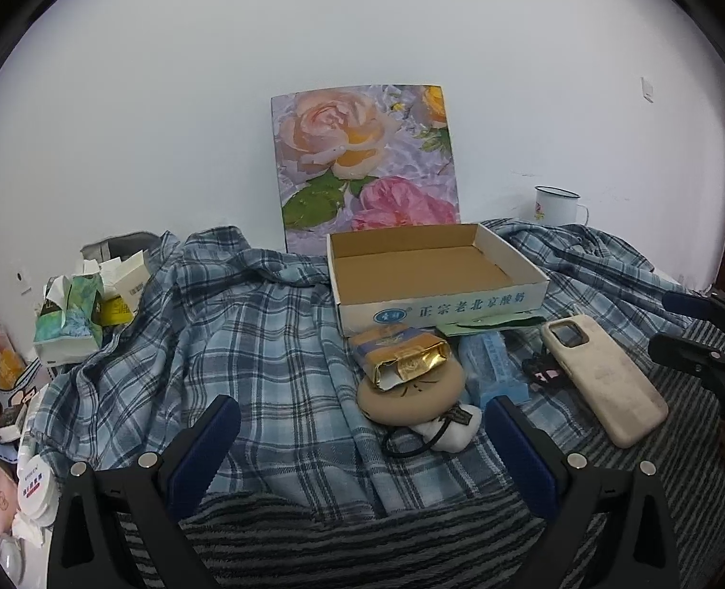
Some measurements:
- Guess how far the spot at pixel (385,368) is from the lens. I need it in centimetres. Tell me briefly.
- Looks like 19.4 cm.
- Give me the range from the camera to the spot at pixel (456,147). I need it in centimetres. Tell me briefly.
- Maybe 53.0 cm.
- At what distance from the camera does the spot at pixel (175,160) appear, in centimetres? Answer in a sentence.
- The depth is 43.2 cm.
- What's the spatial distance between the spot at pixel (487,348) and the spot at pixel (421,393), in centimetres? Answer in a sentence.
- My estimate is 7.0 cm.
- Which is further into the scene, the spot at pixel (266,216) or the spot at pixel (421,393)? Answer in a sentence.
- It would be the spot at pixel (266,216).
- What's the camera depth reading for the spot at pixel (325,415), in centimetres? Tell me briefly.
- Around 20.9 cm.
- Depth of the spot at pixel (487,348) from the viewer, in centimetres? Tell me briefly.
- Around 21.1 cm.
